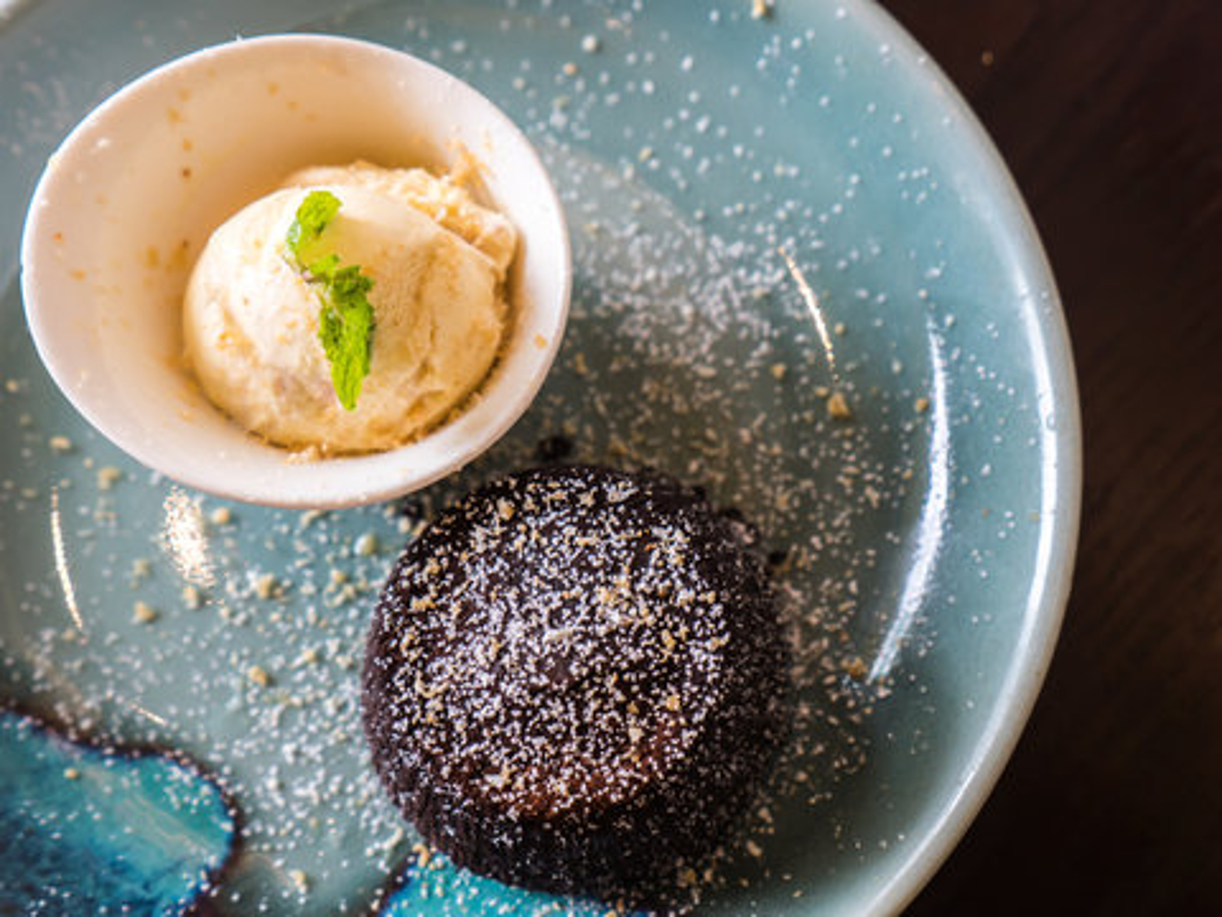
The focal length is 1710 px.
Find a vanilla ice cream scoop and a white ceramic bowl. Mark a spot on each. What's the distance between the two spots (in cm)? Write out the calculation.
Vanilla ice cream scoop: pixel (406, 299), depth ≈ 27.7 cm
White ceramic bowl: pixel (204, 179), depth ≈ 29.7 cm
Offset across the image ≈ 4.4 cm
Depth offset = 29.7 - 27.7 = 2.0 cm
Total distance = sqrt(offset across the image^2 + depth offset^2) = sqrt(4.4^2 + 2.0^2) = 4.8 cm
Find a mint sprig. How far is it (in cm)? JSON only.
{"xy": [334, 296], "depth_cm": 27.2}
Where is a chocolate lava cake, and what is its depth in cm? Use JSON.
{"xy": [579, 681], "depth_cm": 29.0}
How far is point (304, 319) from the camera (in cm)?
27.6
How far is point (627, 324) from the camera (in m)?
0.324
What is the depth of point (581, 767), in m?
0.288
